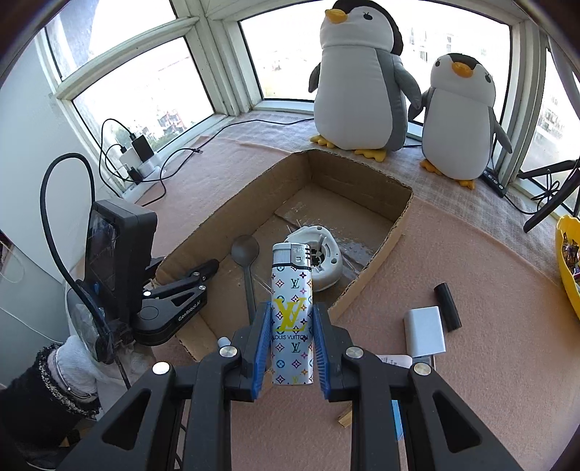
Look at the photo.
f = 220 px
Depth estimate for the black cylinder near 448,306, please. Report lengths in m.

The depth of the black cylinder near 448,306 is 0.180 m.

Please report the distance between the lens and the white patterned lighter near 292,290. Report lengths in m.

The white patterned lighter near 292,290 is at a depth of 0.115 m.

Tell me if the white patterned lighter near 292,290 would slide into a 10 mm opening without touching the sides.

No

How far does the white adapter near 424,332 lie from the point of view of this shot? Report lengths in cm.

The z-distance from the camera to the white adapter near 424,332 is 16.7 cm.

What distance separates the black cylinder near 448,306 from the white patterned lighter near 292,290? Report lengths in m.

Taking depth into account, the black cylinder near 448,306 and the white patterned lighter near 292,290 are 0.175 m apart.

